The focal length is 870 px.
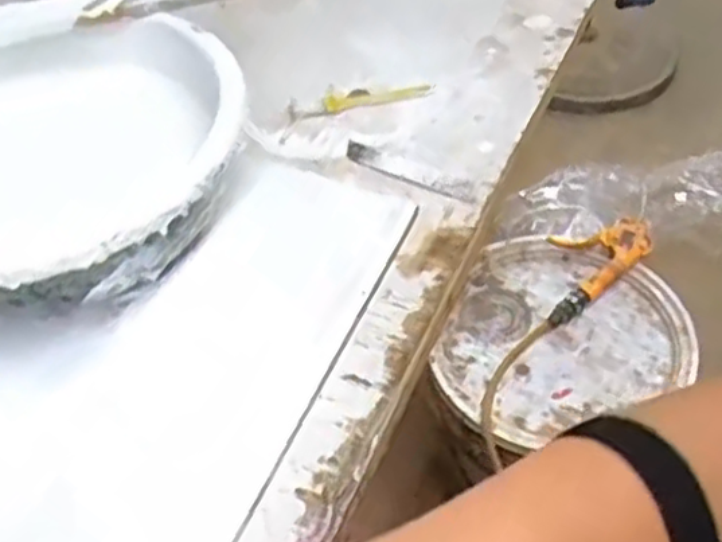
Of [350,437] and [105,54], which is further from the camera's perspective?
[105,54]

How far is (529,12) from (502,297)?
0.398 metres

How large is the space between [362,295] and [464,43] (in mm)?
276

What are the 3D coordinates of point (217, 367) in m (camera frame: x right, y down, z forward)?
(-0.075, 0.051, 0.479)

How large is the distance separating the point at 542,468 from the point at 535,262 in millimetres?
761

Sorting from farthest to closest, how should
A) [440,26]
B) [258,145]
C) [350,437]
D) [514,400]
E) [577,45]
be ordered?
[577,45], [514,400], [440,26], [258,145], [350,437]

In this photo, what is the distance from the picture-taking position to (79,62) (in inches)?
21.22

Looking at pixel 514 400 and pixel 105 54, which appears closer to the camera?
pixel 105 54

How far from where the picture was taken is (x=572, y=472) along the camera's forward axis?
0.286 m

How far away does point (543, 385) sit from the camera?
0.917m

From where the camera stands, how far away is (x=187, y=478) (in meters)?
0.446

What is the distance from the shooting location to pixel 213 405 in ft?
1.544

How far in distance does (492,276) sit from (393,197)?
51.0 cm

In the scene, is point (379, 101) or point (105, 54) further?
point (379, 101)

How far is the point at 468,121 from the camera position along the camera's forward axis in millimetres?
602

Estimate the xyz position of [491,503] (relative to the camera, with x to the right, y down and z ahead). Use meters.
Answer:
(0.043, 0.076, 0.286)

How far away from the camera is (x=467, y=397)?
0.913 meters

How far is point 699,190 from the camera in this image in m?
1.443

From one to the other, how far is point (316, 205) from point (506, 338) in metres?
0.487

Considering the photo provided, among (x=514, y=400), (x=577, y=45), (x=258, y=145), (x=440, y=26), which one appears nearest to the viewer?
(x=258, y=145)

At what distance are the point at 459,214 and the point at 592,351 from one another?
46.9 cm

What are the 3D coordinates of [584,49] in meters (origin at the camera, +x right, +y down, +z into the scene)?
(0.424, -0.422, 1.591)

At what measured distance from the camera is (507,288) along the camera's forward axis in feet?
3.340
